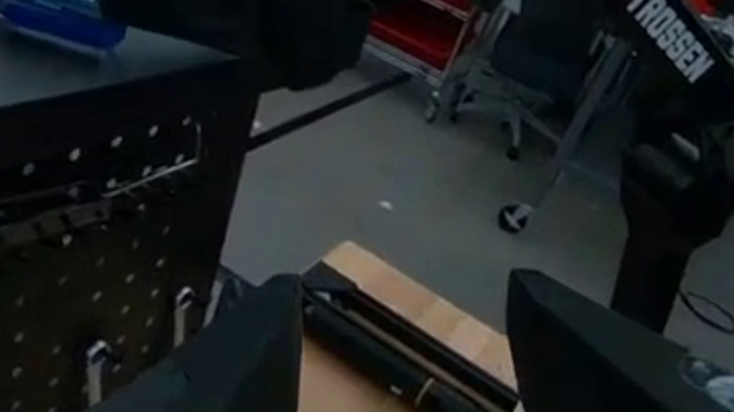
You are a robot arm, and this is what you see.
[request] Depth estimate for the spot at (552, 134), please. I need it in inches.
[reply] 146.0
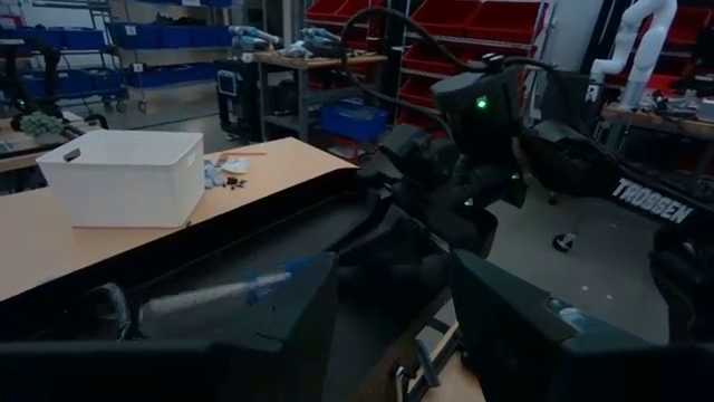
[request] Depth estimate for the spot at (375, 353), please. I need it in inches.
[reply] 10.2
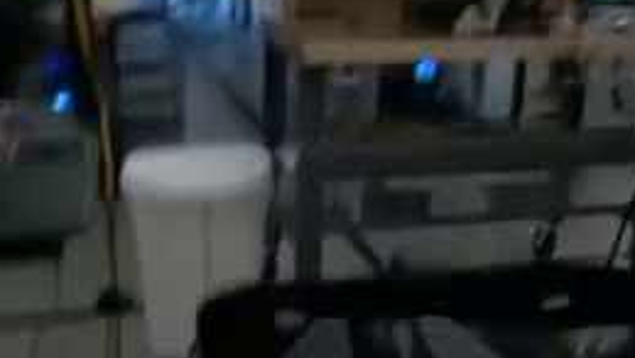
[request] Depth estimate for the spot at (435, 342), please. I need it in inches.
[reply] 3.7
